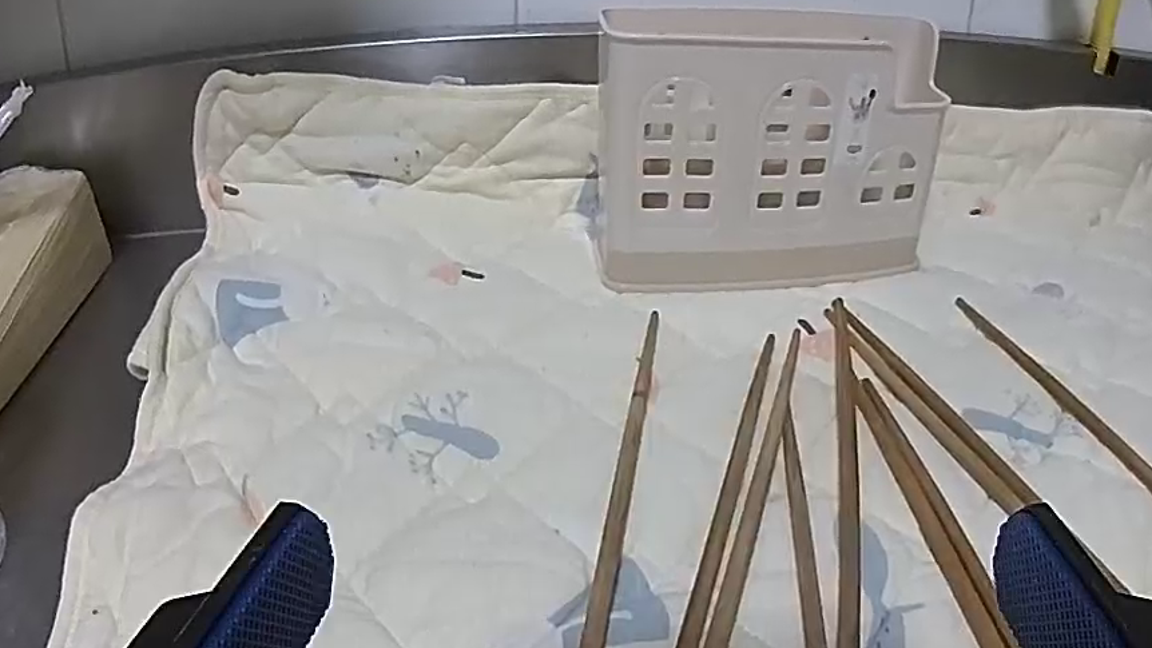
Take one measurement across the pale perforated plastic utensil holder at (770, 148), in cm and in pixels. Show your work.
Physical span ≈ 15.6 cm
Edge pixels: (773, 11), (773, 285)
Span in the image = 285 − 11 = 274 px
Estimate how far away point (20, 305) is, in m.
0.352
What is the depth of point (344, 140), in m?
0.477
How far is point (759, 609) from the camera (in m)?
0.273
